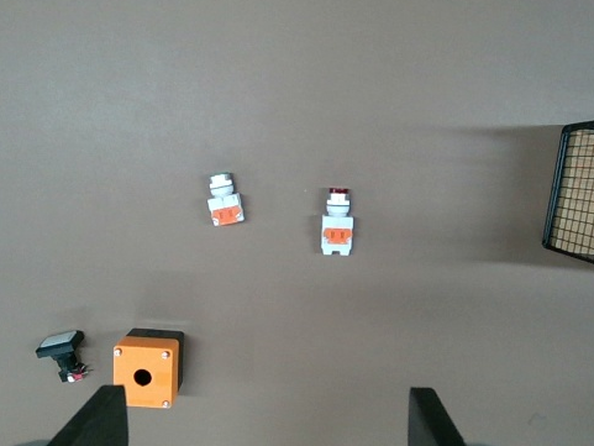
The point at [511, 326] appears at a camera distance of 63.3cm.
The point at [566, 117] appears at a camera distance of 60.0cm.
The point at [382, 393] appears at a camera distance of 64.4cm.
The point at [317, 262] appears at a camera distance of 62.1cm.
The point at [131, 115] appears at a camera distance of 59.4cm.
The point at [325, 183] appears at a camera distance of 60.8cm.
